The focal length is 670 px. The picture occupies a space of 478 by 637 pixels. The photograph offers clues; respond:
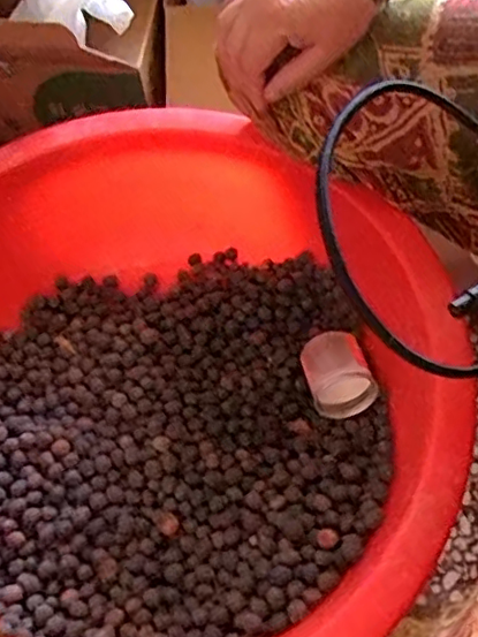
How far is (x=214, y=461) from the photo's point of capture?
0.587 metres

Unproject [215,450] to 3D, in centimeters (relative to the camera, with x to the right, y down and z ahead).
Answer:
(-2.0, 11.5, 59.1)

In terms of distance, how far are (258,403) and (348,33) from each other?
32.7 centimetres

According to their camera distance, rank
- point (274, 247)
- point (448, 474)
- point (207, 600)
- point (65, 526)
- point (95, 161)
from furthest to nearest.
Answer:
point (274, 247) → point (95, 161) → point (65, 526) → point (207, 600) → point (448, 474)

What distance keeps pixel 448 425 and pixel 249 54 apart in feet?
0.988

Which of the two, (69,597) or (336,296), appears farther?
(336,296)

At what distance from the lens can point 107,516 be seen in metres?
0.584

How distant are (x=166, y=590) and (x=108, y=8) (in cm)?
62.9

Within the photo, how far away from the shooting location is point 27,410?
649 mm

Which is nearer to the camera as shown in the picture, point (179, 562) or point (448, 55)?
point (448, 55)

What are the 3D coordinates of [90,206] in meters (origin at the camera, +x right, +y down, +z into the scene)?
(-0.148, -0.112, 0.684)

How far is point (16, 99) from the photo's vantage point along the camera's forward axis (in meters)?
0.939

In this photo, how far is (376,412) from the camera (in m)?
0.583

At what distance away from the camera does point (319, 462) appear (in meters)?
0.574

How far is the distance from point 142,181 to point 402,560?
1.409ft

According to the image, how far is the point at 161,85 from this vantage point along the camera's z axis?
887 millimetres

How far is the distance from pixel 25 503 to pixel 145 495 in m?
0.107

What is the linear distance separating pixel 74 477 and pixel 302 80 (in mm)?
385

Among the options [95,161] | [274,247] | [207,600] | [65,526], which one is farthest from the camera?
[274,247]

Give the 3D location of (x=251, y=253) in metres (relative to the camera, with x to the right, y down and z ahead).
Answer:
(0.015, -0.073, 0.759)

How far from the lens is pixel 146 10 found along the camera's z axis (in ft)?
2.695

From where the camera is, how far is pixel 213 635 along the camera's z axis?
1.656 feet

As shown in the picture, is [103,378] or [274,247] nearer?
[103,378]
